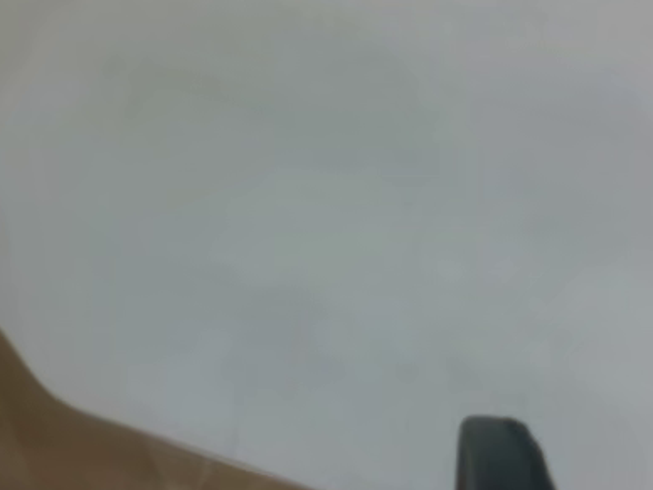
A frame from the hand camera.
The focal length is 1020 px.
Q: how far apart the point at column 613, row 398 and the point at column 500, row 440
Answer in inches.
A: 13
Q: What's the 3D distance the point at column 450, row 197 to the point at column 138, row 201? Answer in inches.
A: 5
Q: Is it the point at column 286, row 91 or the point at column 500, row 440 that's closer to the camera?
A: point at column 500, row 440
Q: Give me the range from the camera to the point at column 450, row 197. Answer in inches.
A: 17
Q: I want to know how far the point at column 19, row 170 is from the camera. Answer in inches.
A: 17
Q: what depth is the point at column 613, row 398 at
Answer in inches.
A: 17
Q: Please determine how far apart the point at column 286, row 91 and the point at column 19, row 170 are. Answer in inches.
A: 5
